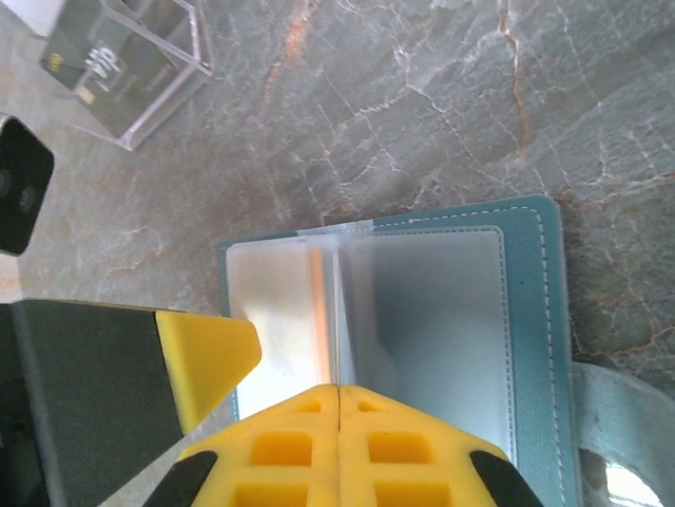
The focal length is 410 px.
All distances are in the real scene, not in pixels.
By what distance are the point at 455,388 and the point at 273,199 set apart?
0.351 feet

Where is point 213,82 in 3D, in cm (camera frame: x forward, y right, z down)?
(20.0, -6.3, -8.2)

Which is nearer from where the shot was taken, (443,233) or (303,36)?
(443,233)

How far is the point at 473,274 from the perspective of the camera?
0.368 ft

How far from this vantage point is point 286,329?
0.17 metres

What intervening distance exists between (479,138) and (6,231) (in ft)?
0.54

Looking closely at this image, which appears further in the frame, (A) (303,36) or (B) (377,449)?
(A) (303,36)

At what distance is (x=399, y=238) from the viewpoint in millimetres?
128

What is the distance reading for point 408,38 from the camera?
0.13 m

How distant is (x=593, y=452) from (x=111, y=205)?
315 mm

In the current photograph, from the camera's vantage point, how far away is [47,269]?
1.416 feet

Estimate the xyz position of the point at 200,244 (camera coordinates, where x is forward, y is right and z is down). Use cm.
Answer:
(22.3, -7.6, -0.3)

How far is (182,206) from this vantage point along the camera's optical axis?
0.23 meters

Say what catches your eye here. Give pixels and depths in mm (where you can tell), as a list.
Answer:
- upright clear sleeve (340, 306)
- orange card strip (317, 317): 154 mm
- holder (532, 348): 104 mm
- clear box (127, 63)

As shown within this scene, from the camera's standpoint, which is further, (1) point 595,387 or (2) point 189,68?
(2) point 189,68

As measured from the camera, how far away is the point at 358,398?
0.08 meters

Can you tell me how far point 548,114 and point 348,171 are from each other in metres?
0.07

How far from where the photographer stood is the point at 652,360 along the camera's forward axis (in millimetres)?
97
